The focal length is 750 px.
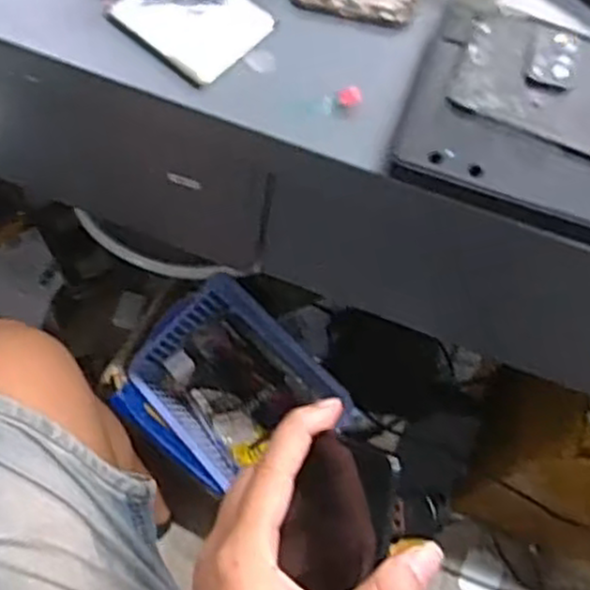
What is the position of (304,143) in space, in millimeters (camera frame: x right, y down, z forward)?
(3, -77, 386)

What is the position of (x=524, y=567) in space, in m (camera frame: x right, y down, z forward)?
(0.295, 0.357, 1.019)

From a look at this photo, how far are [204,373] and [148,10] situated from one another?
0.53m

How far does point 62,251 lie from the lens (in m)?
1.04

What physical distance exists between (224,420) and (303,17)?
1.754 ft

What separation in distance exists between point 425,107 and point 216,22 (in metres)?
0.12

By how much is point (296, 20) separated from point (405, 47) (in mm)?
62

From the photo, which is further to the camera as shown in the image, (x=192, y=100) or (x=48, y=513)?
(x=48, y=513)

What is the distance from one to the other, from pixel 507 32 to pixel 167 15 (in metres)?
0.18

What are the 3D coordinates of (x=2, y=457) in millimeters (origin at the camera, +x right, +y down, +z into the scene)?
(-196, 108, 480)

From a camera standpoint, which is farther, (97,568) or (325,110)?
(97,568)

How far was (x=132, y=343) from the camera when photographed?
2.766ft

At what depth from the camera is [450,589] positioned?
98.2cm

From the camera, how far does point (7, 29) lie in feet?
1.32

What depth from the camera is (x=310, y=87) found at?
39.9cm

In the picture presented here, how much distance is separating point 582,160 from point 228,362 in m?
0.55

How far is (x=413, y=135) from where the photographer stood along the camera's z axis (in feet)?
1.25

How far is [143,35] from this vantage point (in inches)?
15.67

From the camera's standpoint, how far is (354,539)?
0.39m

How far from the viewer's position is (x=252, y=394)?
2.820ft

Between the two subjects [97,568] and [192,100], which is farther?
[97,568]
